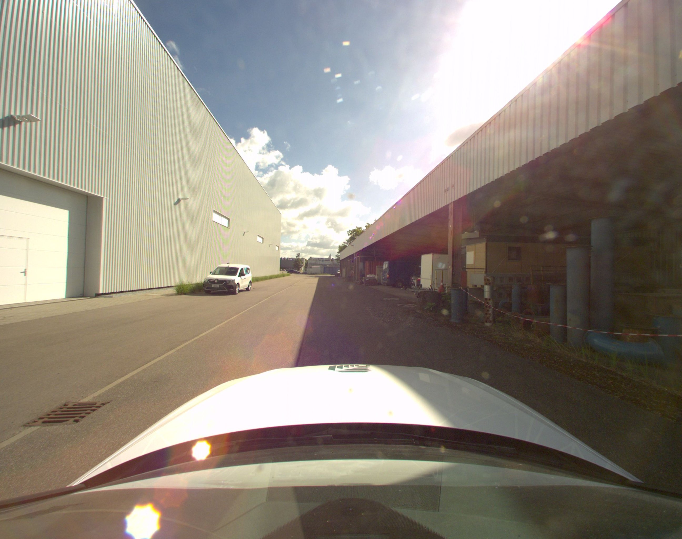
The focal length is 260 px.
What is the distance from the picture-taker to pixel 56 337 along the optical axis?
5.49 m

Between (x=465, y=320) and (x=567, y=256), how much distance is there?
312 cm

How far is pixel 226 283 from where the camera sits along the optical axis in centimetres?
1444

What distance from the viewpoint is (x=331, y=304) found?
11.3 metres

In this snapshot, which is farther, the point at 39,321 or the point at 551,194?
the point at 551,194

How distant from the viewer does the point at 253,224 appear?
36431mm

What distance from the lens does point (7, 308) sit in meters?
8.13

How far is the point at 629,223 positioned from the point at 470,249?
37.7 ft

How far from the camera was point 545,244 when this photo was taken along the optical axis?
1047 centimetres

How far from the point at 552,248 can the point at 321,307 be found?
9804 mm

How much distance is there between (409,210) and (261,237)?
34109mm

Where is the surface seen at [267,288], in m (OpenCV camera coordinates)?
(-6.32, 1.66, 20.76)

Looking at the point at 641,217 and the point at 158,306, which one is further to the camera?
the point at 641,217

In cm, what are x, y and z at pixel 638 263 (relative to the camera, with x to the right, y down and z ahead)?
(1240, -18, 1079)

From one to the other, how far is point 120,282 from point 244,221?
68.1ft

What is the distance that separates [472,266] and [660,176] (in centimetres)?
686

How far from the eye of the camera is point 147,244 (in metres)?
14.3

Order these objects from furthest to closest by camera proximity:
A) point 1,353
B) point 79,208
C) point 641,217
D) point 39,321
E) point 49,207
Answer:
point 641,217 → point 79,208 → point 49,207 → point 39,321 → point 1,353

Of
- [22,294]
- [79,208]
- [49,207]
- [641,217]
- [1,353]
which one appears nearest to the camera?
[1,353]

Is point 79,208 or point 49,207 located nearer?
point 49,207

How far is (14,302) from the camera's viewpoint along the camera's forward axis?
871 cm

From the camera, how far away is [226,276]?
1490 cm

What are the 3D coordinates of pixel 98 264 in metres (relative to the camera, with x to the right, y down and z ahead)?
(-10.97, -0.14, 11.31)
